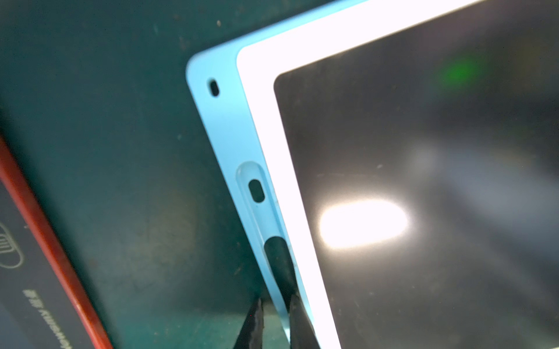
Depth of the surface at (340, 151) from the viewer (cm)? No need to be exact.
Depth: 7 cm.
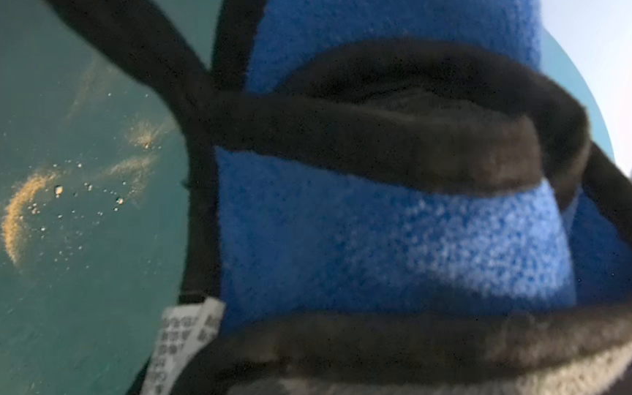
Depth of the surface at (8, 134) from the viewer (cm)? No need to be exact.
Depth: 20 cm.
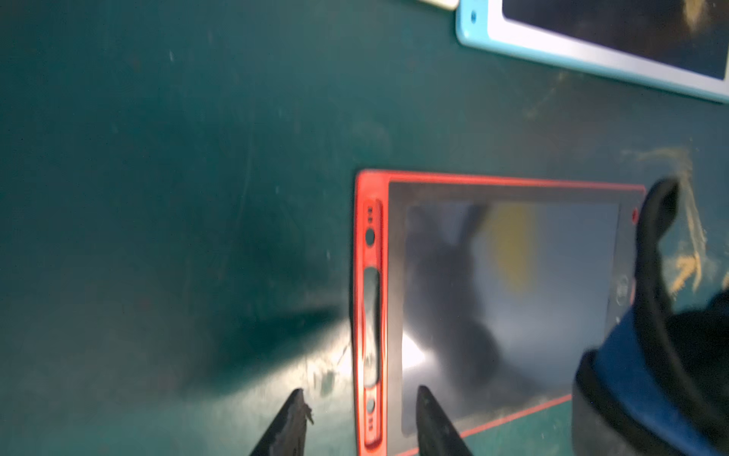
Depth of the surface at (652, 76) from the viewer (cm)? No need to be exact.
Depth: 17 cm.
